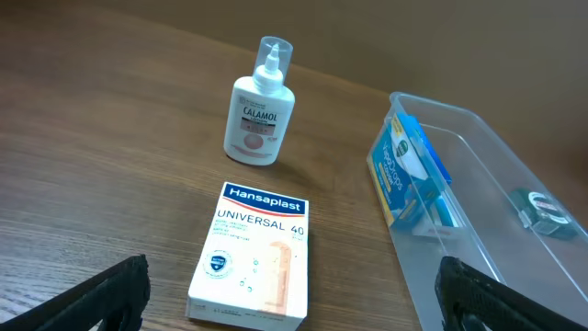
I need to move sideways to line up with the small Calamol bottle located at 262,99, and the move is 31 mm to the left.
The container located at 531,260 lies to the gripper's right.
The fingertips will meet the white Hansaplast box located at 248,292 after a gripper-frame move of 31 mm to the left, 95 mm down and 73 mm forward.
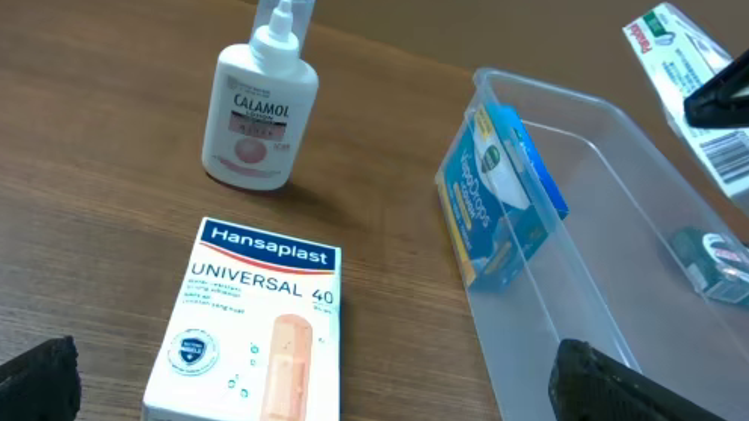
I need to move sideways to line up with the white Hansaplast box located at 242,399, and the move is 31 mm to the left.
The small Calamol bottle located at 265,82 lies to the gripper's left.
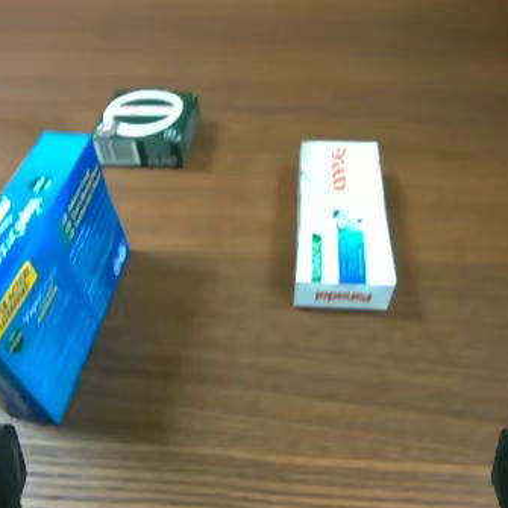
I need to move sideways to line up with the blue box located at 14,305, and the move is 97 mm to the left.
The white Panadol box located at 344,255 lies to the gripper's right.
